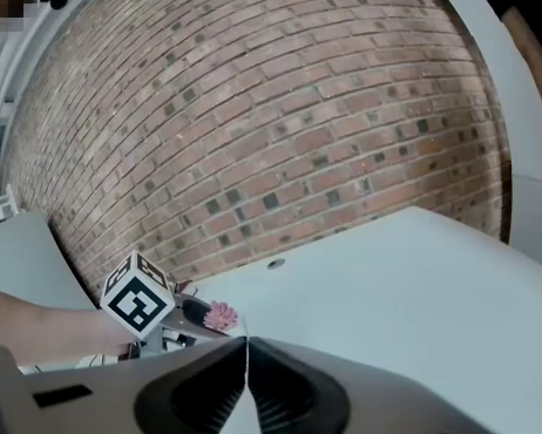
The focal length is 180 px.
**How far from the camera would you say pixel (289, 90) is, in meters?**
0.469 m

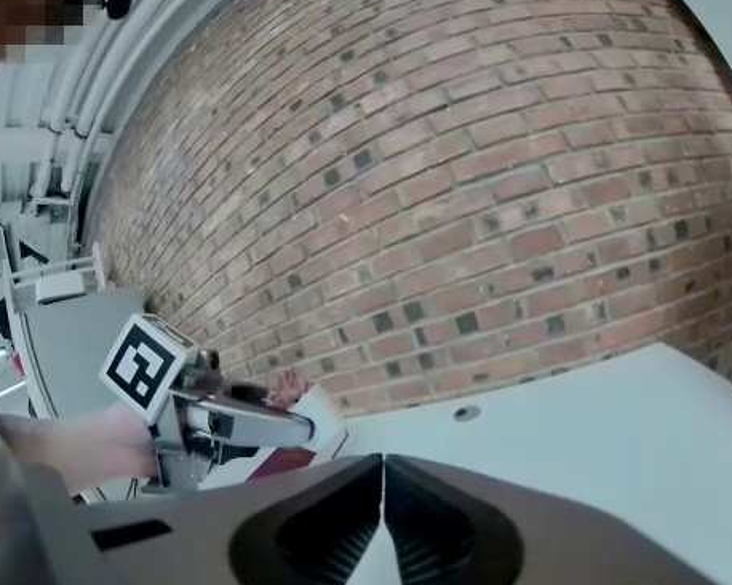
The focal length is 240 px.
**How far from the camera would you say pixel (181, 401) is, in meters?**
0.157 m

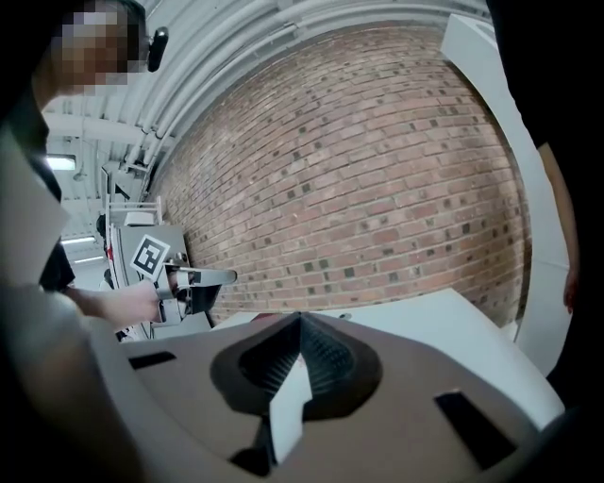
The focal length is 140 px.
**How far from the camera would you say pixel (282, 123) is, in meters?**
0.626 m

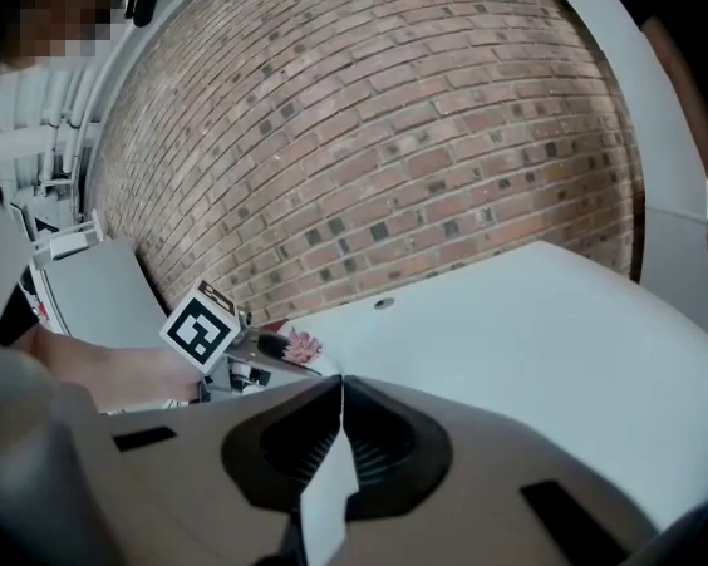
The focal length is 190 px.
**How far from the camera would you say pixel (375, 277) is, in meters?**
0.540 m

